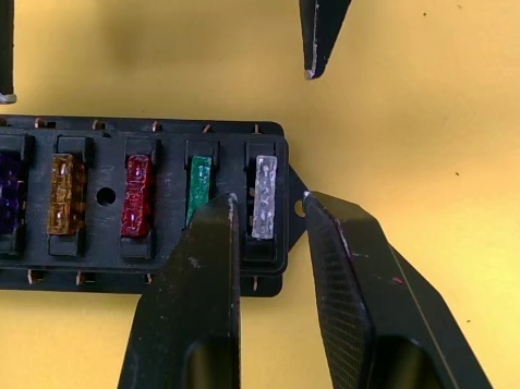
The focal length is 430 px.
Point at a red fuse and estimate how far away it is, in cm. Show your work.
Position in the image: (140, 167)
Edges: (134, 236), (140, 155)
Apparent size = √((140 − 134)² + (236 − 155)²) = 81 px
Actual size ≈ 2.2 cm
Distance from the camera = focal length × actual size ÷ apparent size = 430 × 2.2 ÷ 81 = 11.7 cm
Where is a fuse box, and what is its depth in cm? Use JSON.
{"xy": [82, 204], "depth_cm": 11.4}
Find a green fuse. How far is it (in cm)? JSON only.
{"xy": [201, 169], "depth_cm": 11.3}
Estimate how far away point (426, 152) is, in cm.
13.5
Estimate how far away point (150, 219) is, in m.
0.113
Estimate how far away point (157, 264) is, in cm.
11.3
